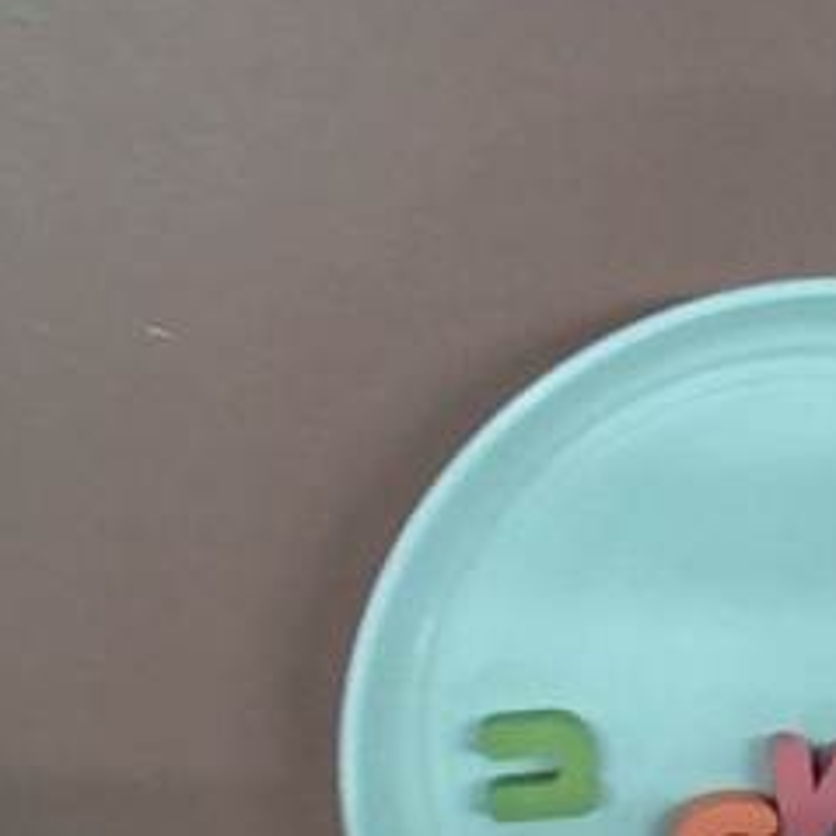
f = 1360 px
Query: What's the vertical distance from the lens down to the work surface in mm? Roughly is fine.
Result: 287 mm
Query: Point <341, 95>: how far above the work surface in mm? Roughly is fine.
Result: 0 mm
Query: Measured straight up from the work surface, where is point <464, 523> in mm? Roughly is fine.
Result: 20 mm
